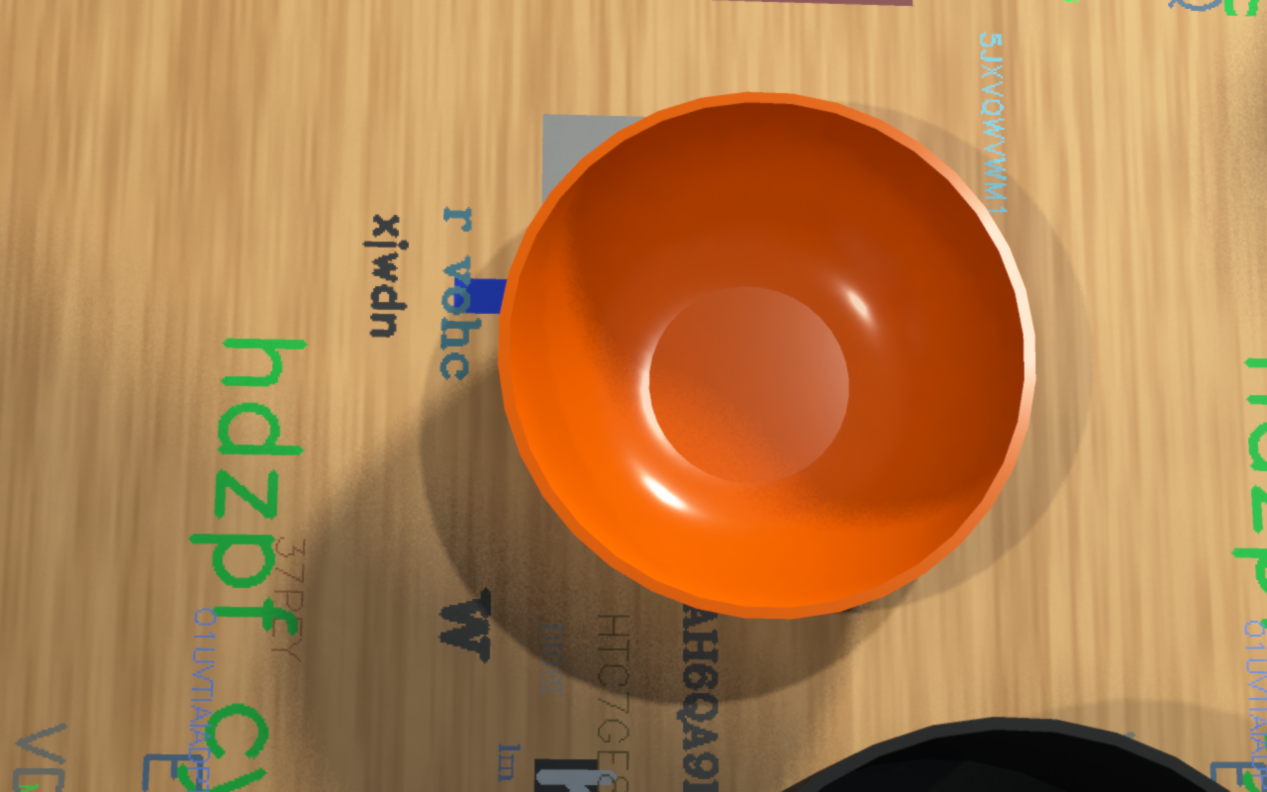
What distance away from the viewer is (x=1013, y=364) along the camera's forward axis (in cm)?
59.1

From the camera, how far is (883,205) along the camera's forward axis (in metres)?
0.616

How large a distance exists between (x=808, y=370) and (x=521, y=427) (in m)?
0.096

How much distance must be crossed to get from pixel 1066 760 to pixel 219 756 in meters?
0.225

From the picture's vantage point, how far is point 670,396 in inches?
24.48

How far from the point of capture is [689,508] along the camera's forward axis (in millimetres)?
613

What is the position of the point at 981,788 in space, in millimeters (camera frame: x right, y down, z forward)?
(95, 108, 605)

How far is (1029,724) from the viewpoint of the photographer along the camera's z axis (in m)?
0.518

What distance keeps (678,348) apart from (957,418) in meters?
0.081

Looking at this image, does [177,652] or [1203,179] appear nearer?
[177,652]

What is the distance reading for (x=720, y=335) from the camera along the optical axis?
62.7cm

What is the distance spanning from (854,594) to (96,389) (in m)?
0.218

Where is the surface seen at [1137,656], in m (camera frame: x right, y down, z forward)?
(0.142, 0.073, 0.620)

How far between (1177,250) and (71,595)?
1.082ft

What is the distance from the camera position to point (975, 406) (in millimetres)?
603

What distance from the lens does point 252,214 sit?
0.629m

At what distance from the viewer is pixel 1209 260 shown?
645 millimetres

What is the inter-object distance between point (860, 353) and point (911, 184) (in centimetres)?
5.2

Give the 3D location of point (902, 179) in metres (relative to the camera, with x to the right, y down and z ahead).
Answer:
(0.074, -0.059, 0.607)
